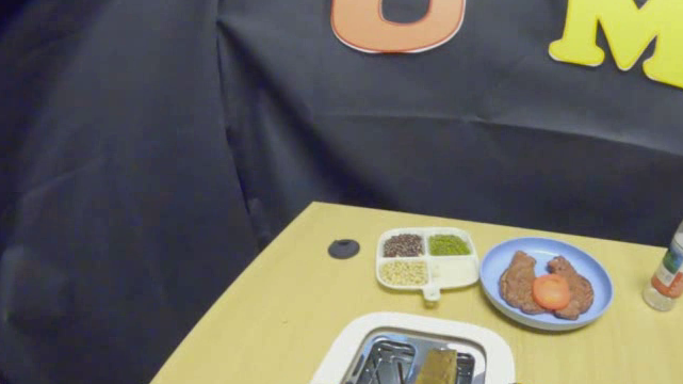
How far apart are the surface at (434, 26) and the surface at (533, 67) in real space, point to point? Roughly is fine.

226 millimeters.

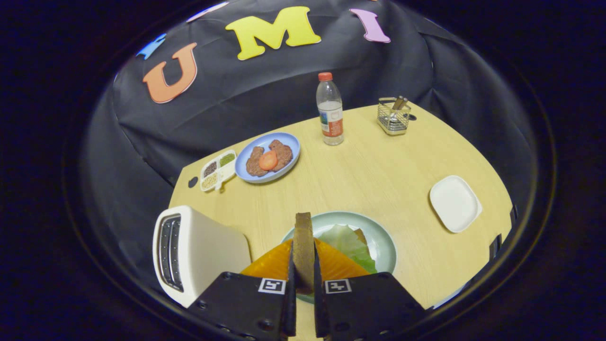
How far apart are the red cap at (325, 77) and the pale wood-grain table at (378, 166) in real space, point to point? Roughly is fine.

278 millimeters.

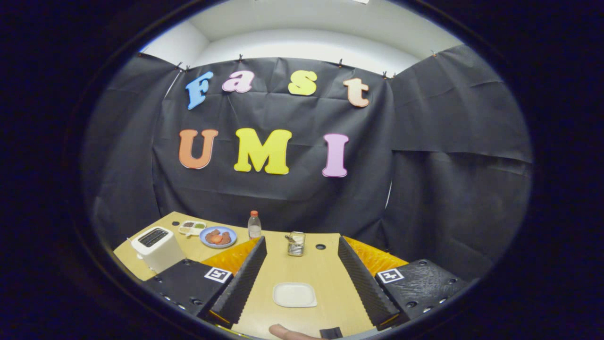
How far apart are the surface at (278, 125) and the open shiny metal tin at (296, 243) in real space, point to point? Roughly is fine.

766 millimeters.

